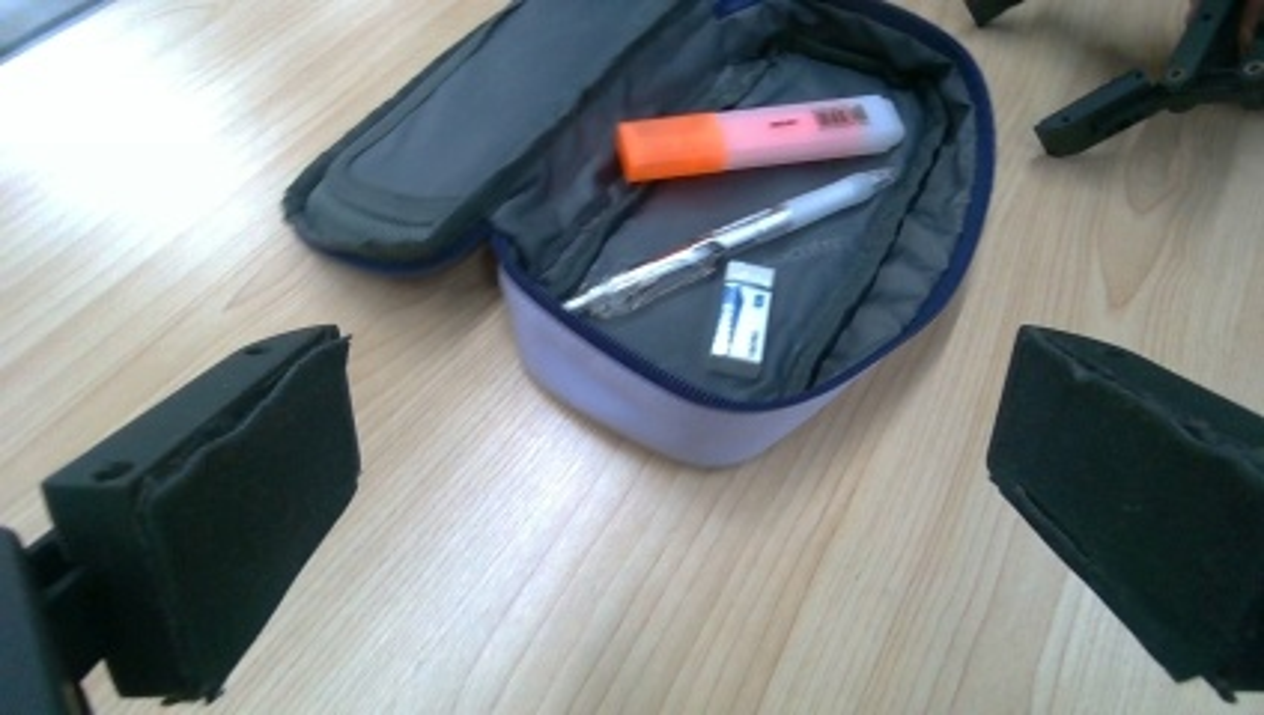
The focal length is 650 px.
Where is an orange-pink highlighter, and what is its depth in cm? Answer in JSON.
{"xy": [687, 144], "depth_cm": 25.3}
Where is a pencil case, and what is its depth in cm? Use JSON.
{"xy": [475, 165], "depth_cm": 23.9}
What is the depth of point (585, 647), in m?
0.189
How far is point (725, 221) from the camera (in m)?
0.260
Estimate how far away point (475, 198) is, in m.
0.222
